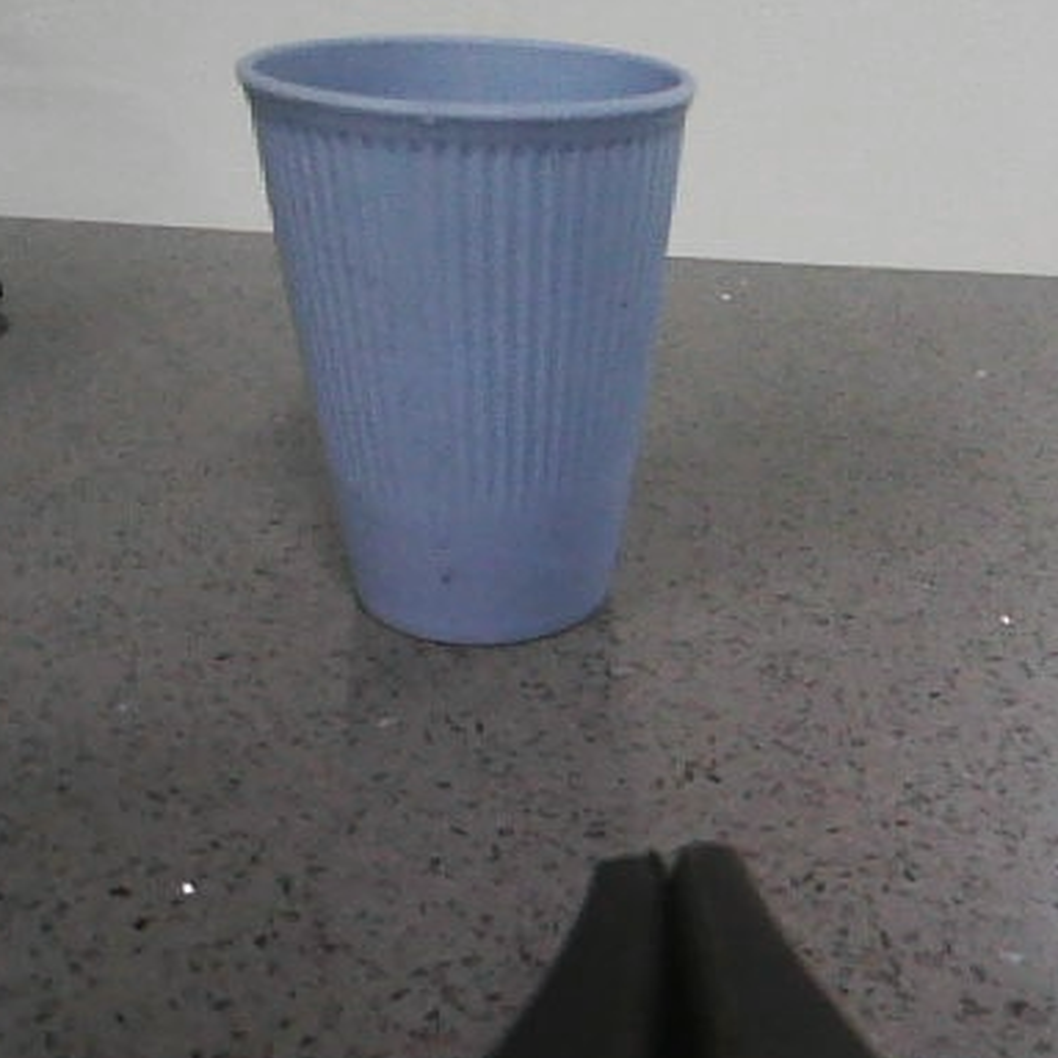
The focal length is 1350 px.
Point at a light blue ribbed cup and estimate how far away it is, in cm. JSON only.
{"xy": [470, 191], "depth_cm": 22.3}
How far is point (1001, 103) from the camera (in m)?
0.53
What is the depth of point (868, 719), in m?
0.27
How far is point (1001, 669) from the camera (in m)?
0.28
